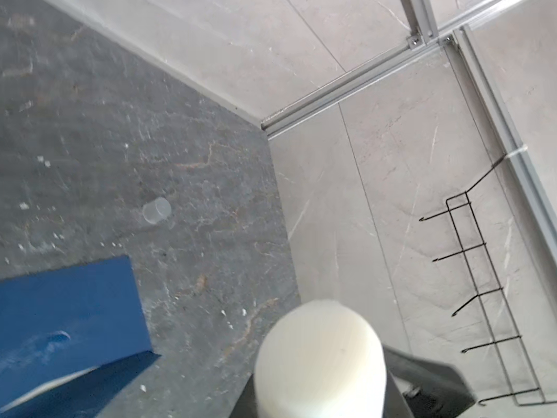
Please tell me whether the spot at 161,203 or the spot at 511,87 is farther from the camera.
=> The spot at 511,87, I'd say.
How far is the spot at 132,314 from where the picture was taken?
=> Depth: 0.427m.
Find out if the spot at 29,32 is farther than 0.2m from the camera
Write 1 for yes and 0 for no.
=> 1
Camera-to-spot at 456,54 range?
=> 0.672m.
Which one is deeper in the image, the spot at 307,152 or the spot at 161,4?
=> The spot at 307,152, I'd say.
